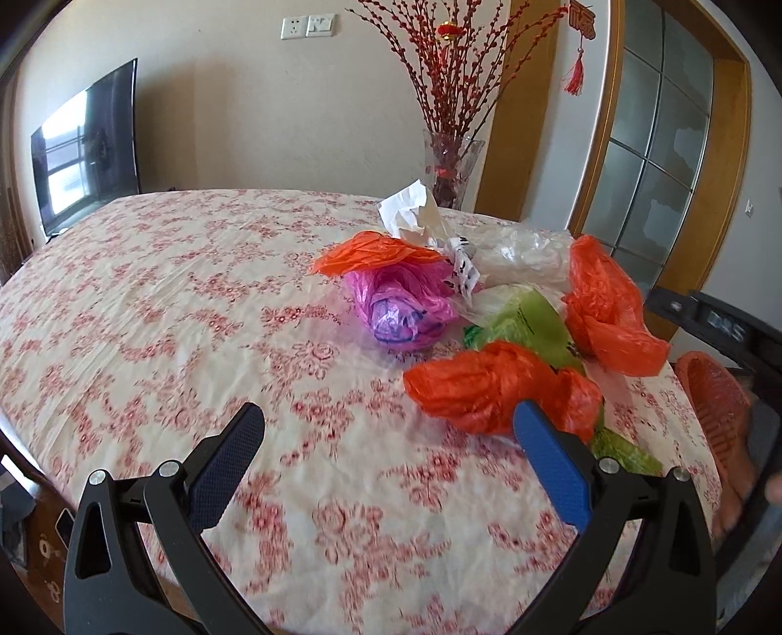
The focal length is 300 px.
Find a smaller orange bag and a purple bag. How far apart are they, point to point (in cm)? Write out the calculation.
Smaller orange bag: at (370, 250), depth ≈ 22.1 cm
Purple bag: at (403, 305), depth ≈ 20.9 cm
Offset in the image plane ≈ 4.8 cm
Depth offset = 22.1 - 20.9 = 1.2 cm
Distance = √(offset in the image plane² + depth offset²) = √(4.8² + 1.2²) = 4.9 cm
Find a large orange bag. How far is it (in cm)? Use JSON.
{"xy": [631, 345], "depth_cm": 19.1}
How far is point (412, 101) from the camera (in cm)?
72.6
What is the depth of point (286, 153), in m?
0.849
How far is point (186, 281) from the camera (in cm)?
27.0
